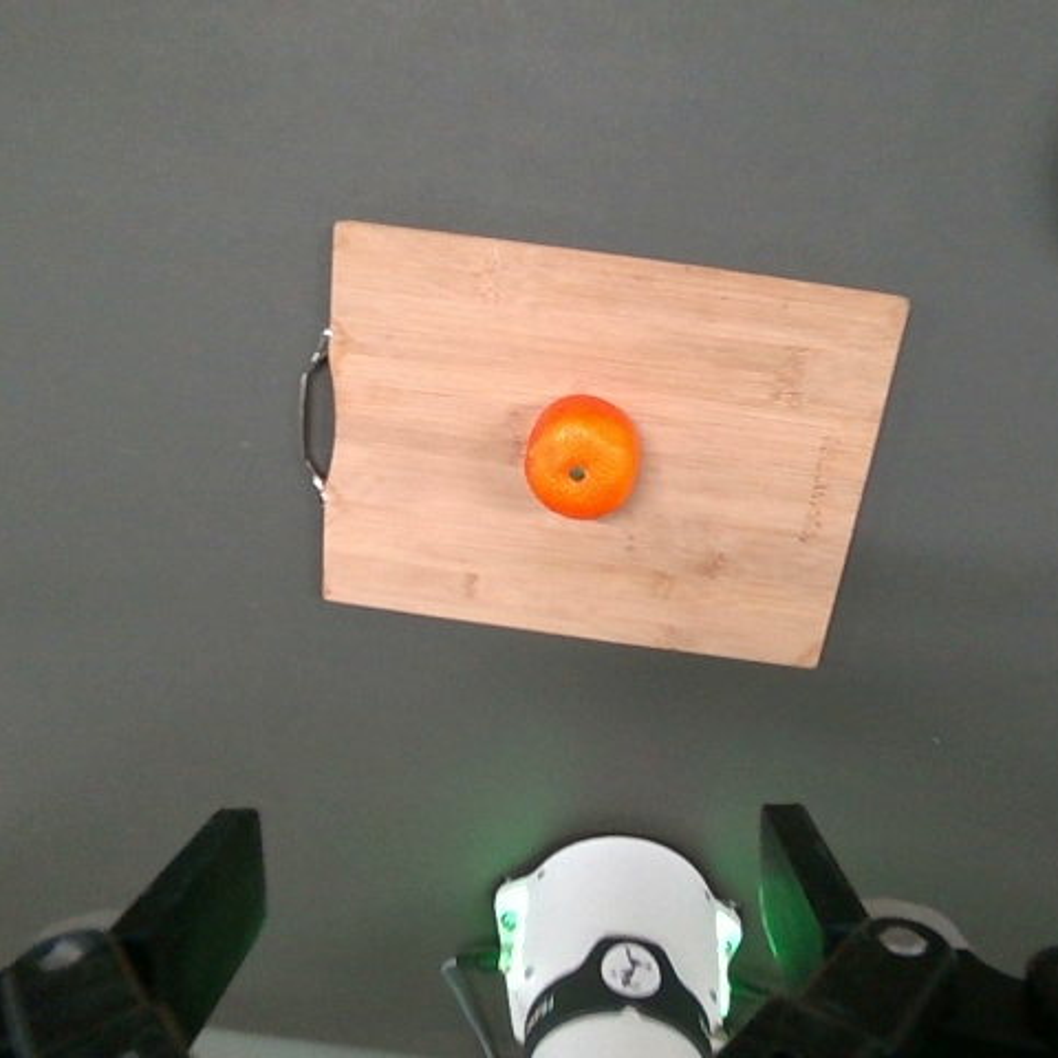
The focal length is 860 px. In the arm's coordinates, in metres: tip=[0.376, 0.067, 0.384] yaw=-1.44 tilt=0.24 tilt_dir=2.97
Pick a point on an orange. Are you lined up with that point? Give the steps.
Orange: pixel (583, 457)
Where the gripper would land: (589, 470)
Error right in the picture ≈ -0.004 m
Error up in the picture ≈ 0.008 m
Picture right, in the arm's axes = (cos(yaw), sin(yaw)) = (cos(-1.44), sin(-1.44)) = (0.130, -0.991)
Picture up, in the arm's axes = (-sin(yaw), cos(yaw)) = (0.991, 0.130)
Move = error right × picture right + error up × picture up = -0.004 × (0.130, -0.991) + 0.008 × (0.991, 0.130) = (0.007, 0.005) m
Goal = tip + move = (0.376, 0.067) + (0.007, 0.005) = (0.383, 0.072) m
Distance to move = √(0.007² + 0.005²) = 0.009 m
Lined up (within 0.02 m)? 0.009 < 0.02, so yes
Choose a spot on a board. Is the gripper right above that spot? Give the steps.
Board: pixel (739, 378)
Where the gripper would land: (589, 470)
Error right in the picture ≈ 0.085 m
Error up in the picture ≈ 0.042 m
Picture right, in the arm's axes = (cos(yaw), sin(yaw)) = (cos(-1.44), sin(-1.44)) = (0.130, -0.991)
Picture up, in the arm's axes = (-sin(yaw), cos(yaw)) = (0.991, 0.130)
Move = error right × picture right + error up × picture up = 0.085 × (0.130, -0.991) + 0.042 × (0.991, 0.130) = (0.053, -0.079) m
Goal = tip + move = (0.376, 0.067) + (0.053, -0.079) = (0.429, -0.012) m
Distance to move = √(0.053² + (-0.079)²) = 0.095 m
Lined up (within 0.02 m)? 0.095 ≥ 0.02, so no
